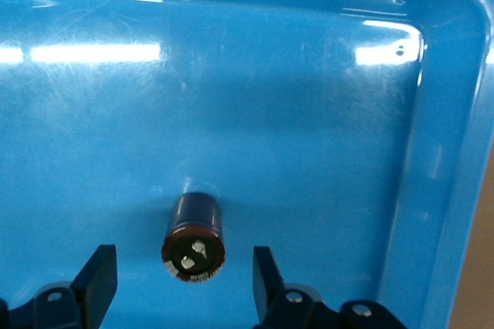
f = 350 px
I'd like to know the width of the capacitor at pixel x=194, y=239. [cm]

Just about 2.6 cm.

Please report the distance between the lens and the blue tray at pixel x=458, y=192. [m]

Looks like 0.179 m.

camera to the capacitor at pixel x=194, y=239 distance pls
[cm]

16.0 cm or so.

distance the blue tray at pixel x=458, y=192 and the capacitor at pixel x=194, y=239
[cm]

Straight line: 13.7 cm.

